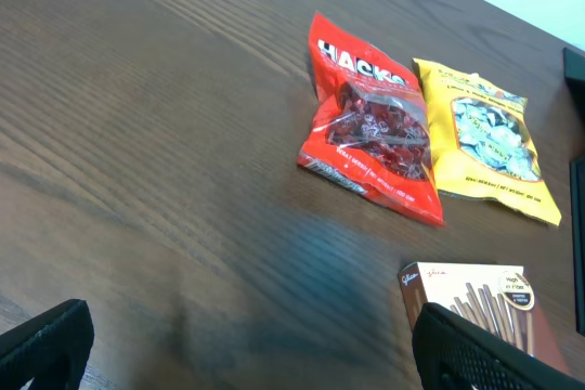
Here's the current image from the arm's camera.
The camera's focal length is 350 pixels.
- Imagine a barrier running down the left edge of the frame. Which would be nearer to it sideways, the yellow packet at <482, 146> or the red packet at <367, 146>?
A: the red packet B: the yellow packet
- A
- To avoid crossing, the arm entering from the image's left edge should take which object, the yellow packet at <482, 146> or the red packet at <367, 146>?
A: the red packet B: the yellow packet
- A
